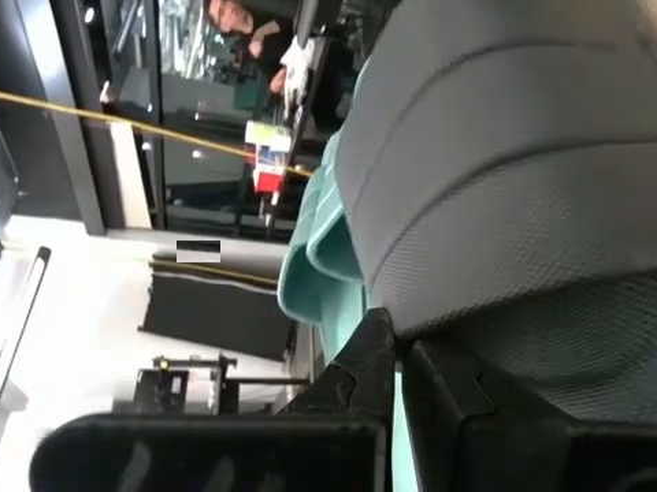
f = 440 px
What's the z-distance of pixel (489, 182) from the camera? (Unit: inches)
approximately 3.2 in

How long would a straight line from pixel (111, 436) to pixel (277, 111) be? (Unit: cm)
approximately 246.7 cm

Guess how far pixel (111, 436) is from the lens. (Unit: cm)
approximately 3.5 cm

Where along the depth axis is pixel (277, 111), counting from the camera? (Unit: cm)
approximately 237.8 cm

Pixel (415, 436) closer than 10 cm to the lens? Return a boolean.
true

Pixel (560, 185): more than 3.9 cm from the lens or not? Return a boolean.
true

